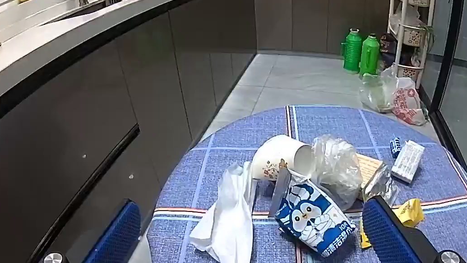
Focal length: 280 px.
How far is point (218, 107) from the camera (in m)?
1.697
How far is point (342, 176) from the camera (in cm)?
36.7
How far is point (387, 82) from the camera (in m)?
1.673
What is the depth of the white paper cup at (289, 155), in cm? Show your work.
Real size ≈ 9.4 cm
Edges: (251, 161), (312, 152)
Apparent size = √((312 − 251)² + (161 − 152)²) = 62 px
Depth = focal length × real size ÷ apparent size = 280 × 9.4 ÷ 62 = 42.5 cm
